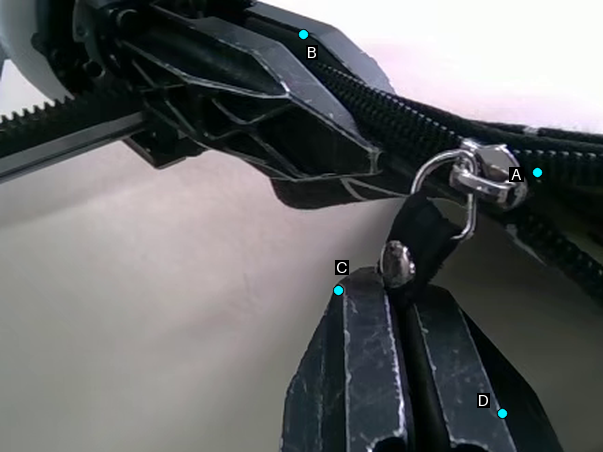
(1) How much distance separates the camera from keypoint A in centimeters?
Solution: 7.3 cm
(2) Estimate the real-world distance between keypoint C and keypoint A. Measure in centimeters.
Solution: 3.3 cm
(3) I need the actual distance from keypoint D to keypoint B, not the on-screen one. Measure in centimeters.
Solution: 7.9 cm
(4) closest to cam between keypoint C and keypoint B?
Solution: keypoint C
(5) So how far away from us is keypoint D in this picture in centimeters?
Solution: 6.0 cm
